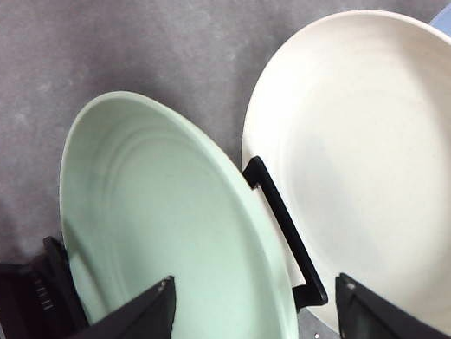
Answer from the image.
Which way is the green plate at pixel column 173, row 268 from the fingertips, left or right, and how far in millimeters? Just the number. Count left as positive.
48
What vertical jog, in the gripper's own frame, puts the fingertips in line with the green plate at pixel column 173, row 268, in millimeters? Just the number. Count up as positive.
-40
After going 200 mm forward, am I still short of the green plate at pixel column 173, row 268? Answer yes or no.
No
